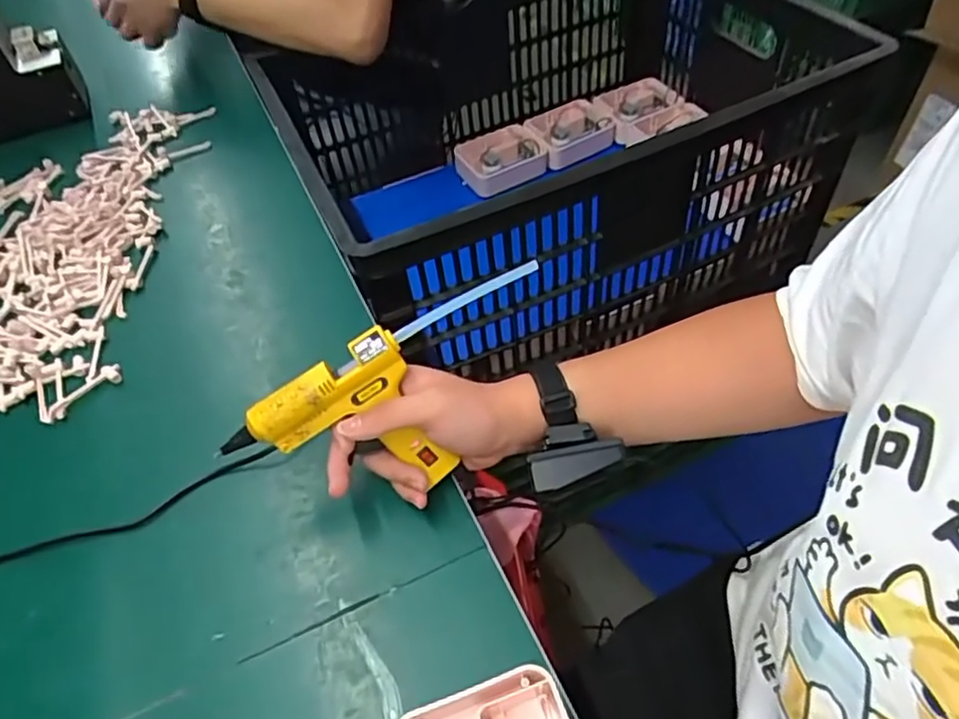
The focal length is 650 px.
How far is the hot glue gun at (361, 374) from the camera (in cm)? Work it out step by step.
Edges: (244, 447), (529, 261)
Actual size: about 25.2 cm
Size in the image = sqrt((529 - 244)^2 + (447 - 261)^2) = 340 px
Distance = focal length * actual size / size in the image = 650 * 25.2 / 340 = 48.2 cm
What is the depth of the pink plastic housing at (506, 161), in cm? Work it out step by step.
Edges: (458, 175), (544, 142)
Actual size: about 14.8 cm
Size in the image = sqrt((544 - 458)^2 + (175 - 142)^2) = 92 px
Distance = focal length * actual size / size in the image = 650 * 14.8 / 92 = 104.6 cm
